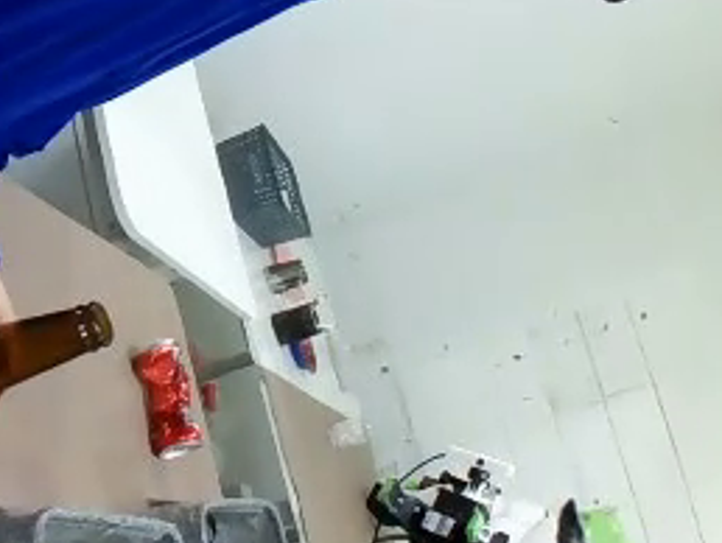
<question>Does the camera see the spot at pixel 393,202 from a shorter distance than the spot at pixel 141,225?</question>
<answer>No.</answer>
<question>Tell me how far it is between the spot at pixel 186,480 and the spot at pixel 429,172. Measure in metres.</question>
<answer>Approximately 2.79 meters.</answer>
<question>how much farther is the spot at pixel 331,474 compared to the spot at pixel 186,480
Measure in metres.</question>
<answer>Approximately 1.19 meters.</answer>
<question>Need the farther of the spot at pixel 429,172 and the spot at pixel 146,152 from the camera.</question>
<answer>The spot at pixel 429,172.</answer>
<question>please estimate depth for the spot at pixel 505,200
Measure in metres.</question>
<answer>Approximately 3.83 meters.</answer>
<question>What's the as-the-crow-flies distance from the spot at pixel 146,152 to the spot at pixel 505,200? Measure in metres.</question>
<answer>Approximately 2.50 meters.</answer>
